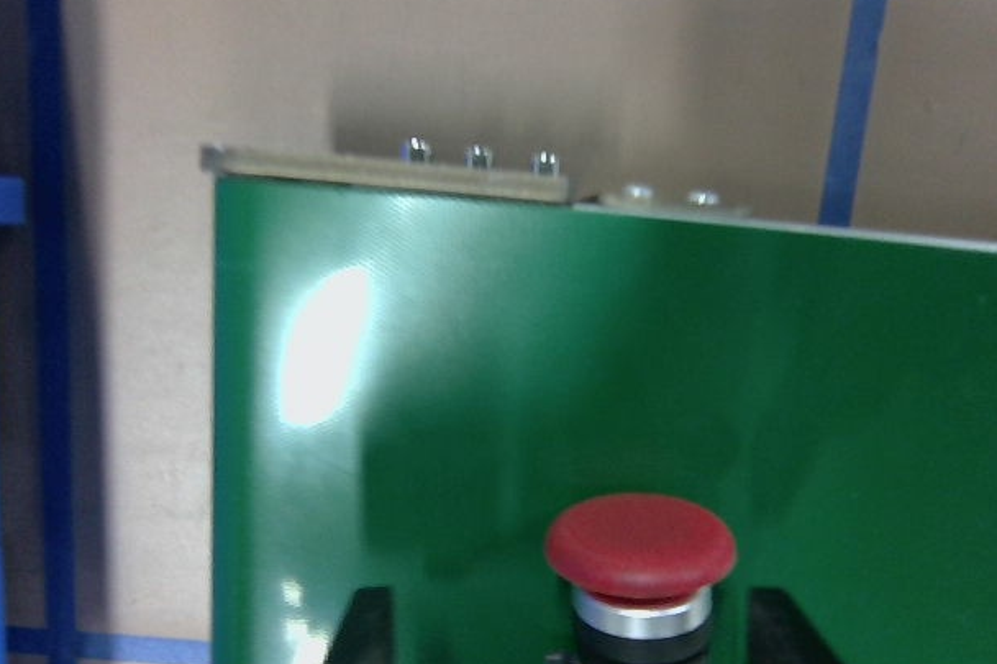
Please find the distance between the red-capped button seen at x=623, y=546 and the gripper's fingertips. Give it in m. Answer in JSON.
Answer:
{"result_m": 0.018}
